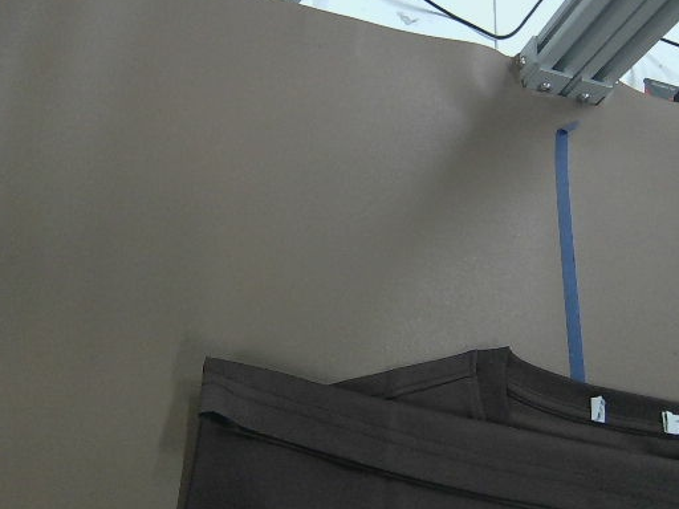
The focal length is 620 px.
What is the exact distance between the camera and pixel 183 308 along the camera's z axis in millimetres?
336

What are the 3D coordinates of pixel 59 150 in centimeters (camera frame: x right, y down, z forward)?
(-16.2, -6.0, 35.3)

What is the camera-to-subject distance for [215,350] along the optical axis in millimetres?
332

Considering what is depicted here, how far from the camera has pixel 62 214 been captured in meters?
0.339

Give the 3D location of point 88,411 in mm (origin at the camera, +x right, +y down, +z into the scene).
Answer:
(-124, 78, 304)

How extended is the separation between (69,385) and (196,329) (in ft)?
0.223

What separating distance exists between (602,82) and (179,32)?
30.2cm

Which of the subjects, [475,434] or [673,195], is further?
[673,195]

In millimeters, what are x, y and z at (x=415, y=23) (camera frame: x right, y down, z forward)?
(76, -230, 609)

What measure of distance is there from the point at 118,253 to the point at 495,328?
225 mm

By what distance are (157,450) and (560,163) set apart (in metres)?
0.326

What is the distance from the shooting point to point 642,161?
464 millimetres

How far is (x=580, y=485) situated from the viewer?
350 mm

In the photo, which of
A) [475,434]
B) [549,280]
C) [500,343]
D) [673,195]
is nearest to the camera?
[475,434]

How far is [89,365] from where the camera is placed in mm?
313

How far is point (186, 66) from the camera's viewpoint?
0.396 m

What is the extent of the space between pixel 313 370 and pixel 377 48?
9.44 inches

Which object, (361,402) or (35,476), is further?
(361,402)

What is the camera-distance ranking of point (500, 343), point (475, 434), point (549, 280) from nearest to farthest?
point (475, 434), point (500, 343), point (549, 280)

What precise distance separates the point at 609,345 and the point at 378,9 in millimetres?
388

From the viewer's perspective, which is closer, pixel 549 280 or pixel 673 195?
pixel 549 280

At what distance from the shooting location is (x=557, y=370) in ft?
1.240

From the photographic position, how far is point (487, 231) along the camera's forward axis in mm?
405
